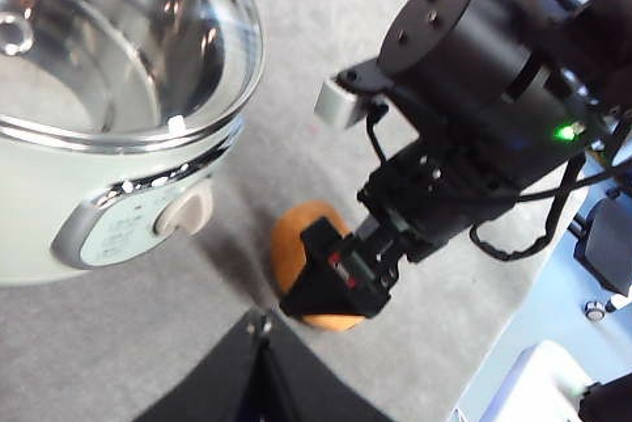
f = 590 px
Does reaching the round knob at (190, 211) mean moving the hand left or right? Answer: left
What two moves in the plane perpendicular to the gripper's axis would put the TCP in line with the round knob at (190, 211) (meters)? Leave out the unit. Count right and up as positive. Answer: (-0.04, -0.04)
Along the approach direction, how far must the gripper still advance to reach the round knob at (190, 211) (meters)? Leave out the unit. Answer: 0.18
